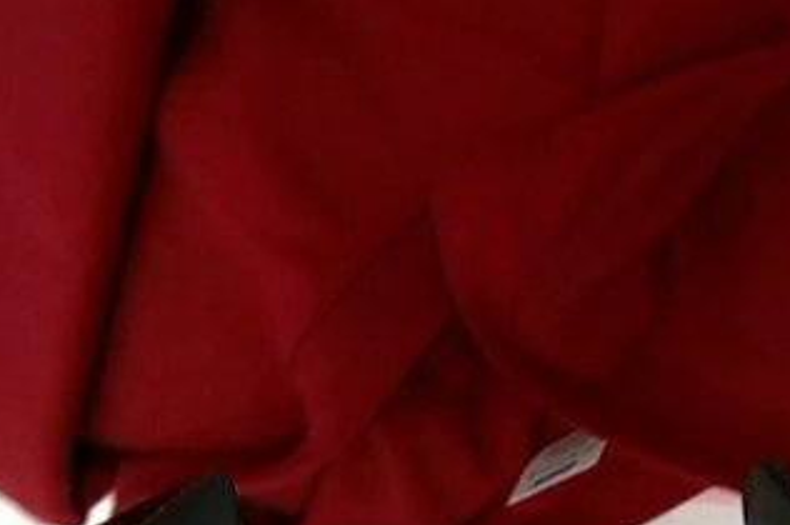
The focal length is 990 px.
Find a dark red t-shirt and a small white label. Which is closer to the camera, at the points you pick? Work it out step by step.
Dark red t-shirt: pixel (548, 103), depth ≈ 18.9 cm
Small white label: pixel (558, 468), depth ≈ 23.1 cm
Comparison: 18.9 < 23.1
Answer: dark red t-shirt
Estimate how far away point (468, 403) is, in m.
0.219
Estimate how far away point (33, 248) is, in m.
0.197
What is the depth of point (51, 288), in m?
0.199
